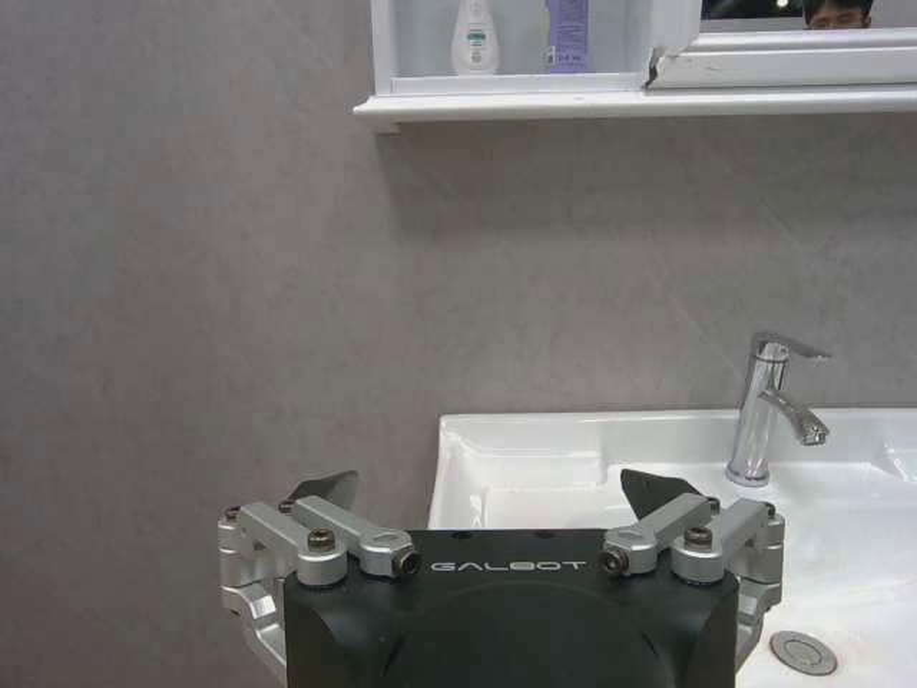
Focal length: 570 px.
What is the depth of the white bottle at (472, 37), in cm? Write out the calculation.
Physical size: about 4.3 cm
Endpoints: (454, 37), (496, 37)
Size in the image = 496 - 454 = 42 px
Distance from the camera = focal length * physical size / size in the image = 570 * 4.3 / 42 = 58.4 cm
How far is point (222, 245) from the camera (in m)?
0.728
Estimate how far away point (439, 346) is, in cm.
75.8
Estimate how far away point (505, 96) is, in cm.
57.5
